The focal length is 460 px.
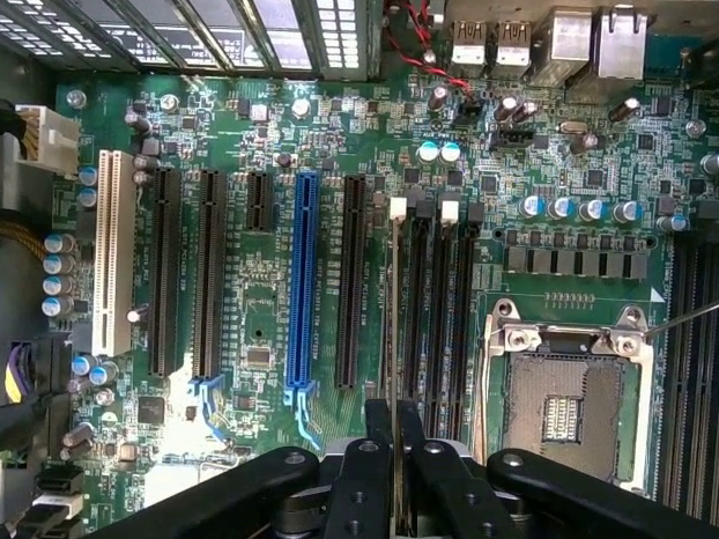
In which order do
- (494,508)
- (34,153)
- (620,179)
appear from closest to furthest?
(494,508), (34,153), (620,179)

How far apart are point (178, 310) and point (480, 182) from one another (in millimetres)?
144

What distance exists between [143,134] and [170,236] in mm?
48

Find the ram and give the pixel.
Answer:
(392, 317)

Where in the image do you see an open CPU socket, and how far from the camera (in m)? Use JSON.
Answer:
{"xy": [562, 386], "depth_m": 0.197}

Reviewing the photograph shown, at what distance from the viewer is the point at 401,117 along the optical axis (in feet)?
0.651

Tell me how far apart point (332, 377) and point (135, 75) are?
160 millimetres

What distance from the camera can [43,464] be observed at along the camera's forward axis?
202 mm

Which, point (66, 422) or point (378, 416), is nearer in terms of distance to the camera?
point (378, 416)

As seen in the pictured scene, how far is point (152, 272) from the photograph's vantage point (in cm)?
19.4

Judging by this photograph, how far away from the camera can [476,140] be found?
0.198m

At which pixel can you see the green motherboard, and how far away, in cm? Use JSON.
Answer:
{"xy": [254, 340], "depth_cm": 20.2}

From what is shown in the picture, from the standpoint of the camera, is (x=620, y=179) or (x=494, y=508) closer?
(x=494, y=508)

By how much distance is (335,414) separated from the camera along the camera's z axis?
20.1 cm

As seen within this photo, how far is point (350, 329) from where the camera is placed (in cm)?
19.3

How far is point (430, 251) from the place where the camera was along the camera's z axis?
0.197m

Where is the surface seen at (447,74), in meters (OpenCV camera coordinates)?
(0.038, -0.083, 0.195)

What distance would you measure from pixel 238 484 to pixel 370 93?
0.165 meters

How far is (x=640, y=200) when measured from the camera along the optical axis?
0.197 meters

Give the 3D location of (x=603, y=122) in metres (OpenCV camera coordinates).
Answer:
(0.106, -0.064, 0.197)
